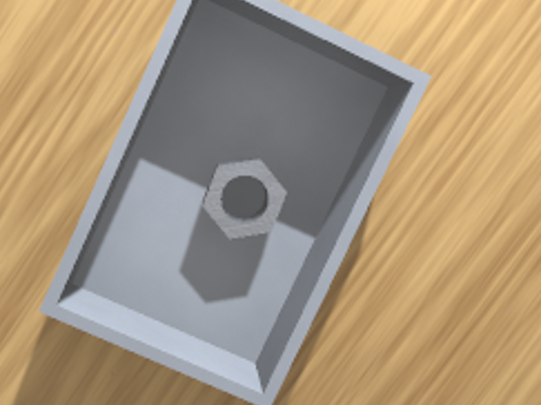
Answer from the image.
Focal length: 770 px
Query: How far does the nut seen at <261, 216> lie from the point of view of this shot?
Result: 39.9 cm
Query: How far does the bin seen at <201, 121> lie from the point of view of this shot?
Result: 41.1 cm
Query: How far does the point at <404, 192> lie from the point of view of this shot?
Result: 43.0 cm
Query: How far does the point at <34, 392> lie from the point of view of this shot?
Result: 42.1 cm
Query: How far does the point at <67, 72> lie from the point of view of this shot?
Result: 40.4 cm
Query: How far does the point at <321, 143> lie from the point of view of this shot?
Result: 41.9 cm
